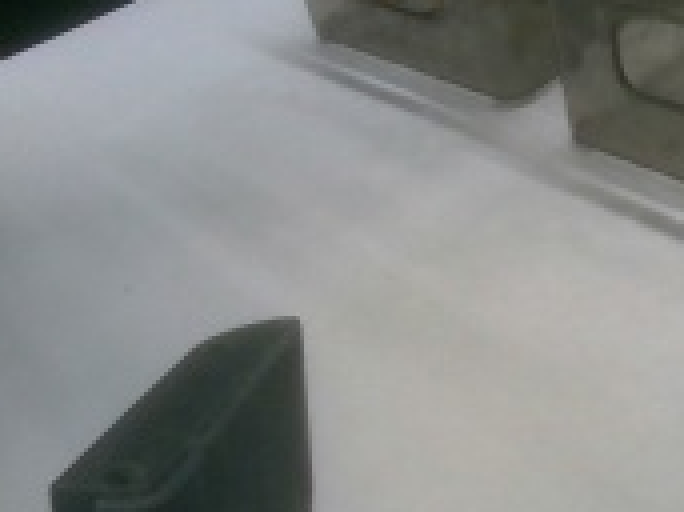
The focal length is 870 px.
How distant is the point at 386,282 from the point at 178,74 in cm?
22.5

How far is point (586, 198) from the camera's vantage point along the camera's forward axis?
29.8cm

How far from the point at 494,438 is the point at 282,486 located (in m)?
0.146

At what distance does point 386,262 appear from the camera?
0.304 meters

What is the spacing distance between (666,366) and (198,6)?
391 millimetres

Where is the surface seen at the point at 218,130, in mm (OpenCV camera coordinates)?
(-53, -56, 414)

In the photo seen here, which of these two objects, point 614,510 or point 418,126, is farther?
point 418,126

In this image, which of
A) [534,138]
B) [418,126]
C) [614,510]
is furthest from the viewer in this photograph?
[418,126]

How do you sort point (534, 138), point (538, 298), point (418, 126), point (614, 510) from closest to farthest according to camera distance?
1. point (614, 510)
2. point (538, 298)
3. point (534, 138)
4. point (418, 126)

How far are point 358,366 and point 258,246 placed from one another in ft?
0.272

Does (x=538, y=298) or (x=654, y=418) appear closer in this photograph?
(x=654, y=418)

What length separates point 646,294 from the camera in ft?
0.828

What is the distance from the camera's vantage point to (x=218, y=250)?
1.119ft

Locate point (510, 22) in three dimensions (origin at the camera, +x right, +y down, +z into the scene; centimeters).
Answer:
(6.5, -9.0, 33.6)

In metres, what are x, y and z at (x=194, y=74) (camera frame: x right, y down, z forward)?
(-0.071, -0.091, 0.469)

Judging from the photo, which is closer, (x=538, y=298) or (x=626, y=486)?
(x=626, y=486)

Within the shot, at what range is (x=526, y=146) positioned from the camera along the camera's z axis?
13.13 inches

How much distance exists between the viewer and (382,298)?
0.951ft

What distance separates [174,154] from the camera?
0.410 metres

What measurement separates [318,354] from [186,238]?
9.7cm

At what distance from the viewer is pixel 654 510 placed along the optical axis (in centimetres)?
19.7

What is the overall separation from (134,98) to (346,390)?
0.255 metres

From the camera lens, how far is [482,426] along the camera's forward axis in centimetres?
23.5
